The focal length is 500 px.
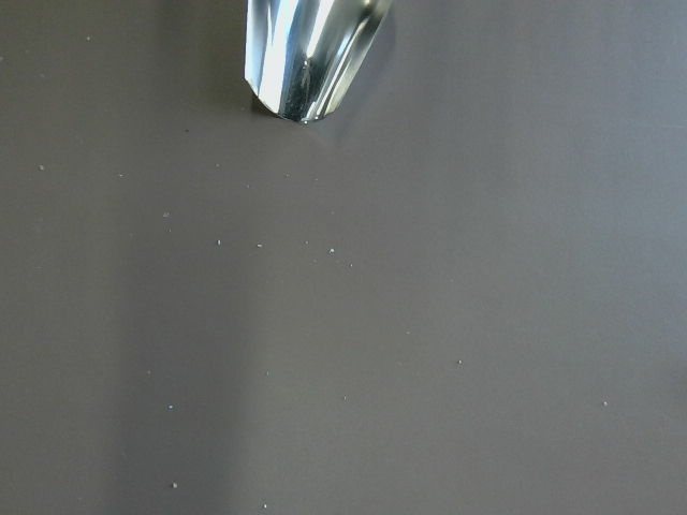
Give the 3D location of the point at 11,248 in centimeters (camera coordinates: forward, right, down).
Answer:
(35.8, -24.1, -0.5)

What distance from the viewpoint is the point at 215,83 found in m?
0.36

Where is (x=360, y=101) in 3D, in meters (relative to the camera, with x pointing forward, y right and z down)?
(0.363, 0.011, -0.113)

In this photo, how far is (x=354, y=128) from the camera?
363mm

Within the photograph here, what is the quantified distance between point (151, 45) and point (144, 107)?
0.150 feet

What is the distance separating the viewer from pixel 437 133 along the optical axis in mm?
364

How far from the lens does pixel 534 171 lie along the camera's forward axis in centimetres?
36.5

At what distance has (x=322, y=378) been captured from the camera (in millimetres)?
362

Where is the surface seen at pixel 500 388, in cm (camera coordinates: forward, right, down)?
(36.4, 11.4, 9.8)

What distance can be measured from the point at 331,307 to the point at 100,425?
7.38 inches

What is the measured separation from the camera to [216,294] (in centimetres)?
36.0

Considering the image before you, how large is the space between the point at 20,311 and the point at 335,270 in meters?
0.23

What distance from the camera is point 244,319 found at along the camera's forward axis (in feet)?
1.18

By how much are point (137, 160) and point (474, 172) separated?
0.806ft

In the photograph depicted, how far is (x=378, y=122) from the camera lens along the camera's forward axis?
1.191ft

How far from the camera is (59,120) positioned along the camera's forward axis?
0.36 meters

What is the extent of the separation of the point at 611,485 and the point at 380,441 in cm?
17.4

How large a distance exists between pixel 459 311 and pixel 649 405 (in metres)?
0.16
